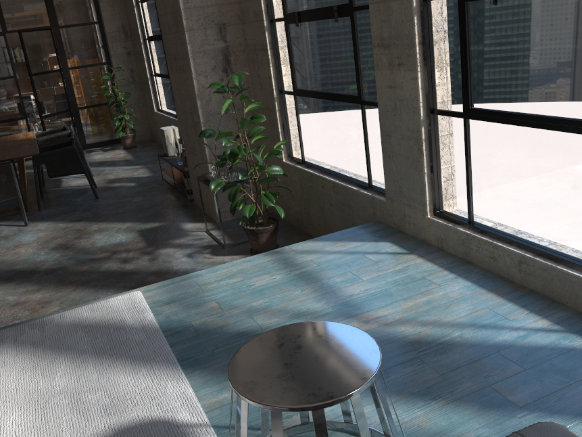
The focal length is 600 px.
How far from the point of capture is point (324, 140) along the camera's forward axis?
192 inches

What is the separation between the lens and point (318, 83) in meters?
4.73

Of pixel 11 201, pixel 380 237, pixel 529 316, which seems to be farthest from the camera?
pixel 11 201

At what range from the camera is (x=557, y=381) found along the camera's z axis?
2.27 metres

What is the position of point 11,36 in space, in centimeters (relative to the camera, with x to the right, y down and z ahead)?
(-762, -494, 1622)

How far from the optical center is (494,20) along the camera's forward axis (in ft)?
9.35

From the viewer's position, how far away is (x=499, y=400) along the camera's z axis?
86.9 inches

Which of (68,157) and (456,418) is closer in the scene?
(456,418)

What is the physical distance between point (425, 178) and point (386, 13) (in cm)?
100

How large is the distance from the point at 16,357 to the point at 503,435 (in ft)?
7.51

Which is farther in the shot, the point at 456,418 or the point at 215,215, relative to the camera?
the point at 215,215

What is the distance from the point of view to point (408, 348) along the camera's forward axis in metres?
2.62

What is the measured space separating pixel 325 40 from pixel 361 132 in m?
0.76

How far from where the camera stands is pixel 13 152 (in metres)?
7.47

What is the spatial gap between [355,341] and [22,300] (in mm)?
3891

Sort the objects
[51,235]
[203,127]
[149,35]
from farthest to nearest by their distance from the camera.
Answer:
[149,35] → [51,235] → [203,127]

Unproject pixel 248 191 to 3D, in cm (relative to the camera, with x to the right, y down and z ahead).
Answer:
(-44, -28, 620)

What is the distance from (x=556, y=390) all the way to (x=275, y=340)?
3.64 ft

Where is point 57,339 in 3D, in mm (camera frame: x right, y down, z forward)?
(-1208, 626, 3114)

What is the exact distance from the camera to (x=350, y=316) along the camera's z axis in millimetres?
2955

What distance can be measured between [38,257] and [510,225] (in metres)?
4.55

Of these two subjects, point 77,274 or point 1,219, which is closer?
point 77,274

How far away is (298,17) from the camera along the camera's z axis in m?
4.74
